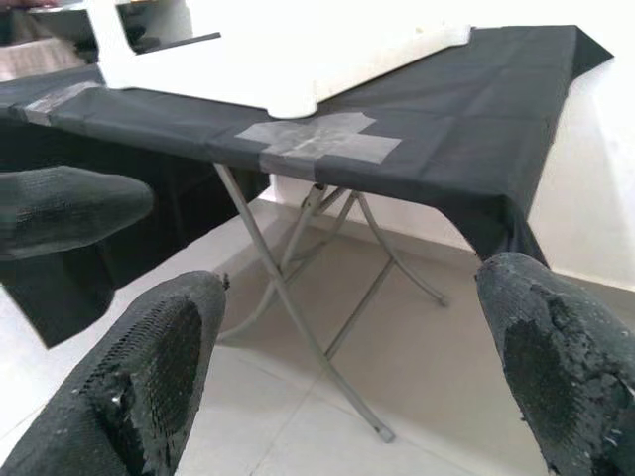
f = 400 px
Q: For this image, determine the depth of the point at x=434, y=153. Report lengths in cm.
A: 32.3 centimeters.
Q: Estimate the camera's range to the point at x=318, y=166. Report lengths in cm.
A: 32.4 centimeters.
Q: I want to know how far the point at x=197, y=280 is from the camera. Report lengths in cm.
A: 9.1 centimeters.
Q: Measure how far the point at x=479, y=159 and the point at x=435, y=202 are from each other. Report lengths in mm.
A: 61 millimeters.
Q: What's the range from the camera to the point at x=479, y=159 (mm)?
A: 308 millimeters.
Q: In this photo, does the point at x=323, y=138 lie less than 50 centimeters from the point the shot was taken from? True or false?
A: True.
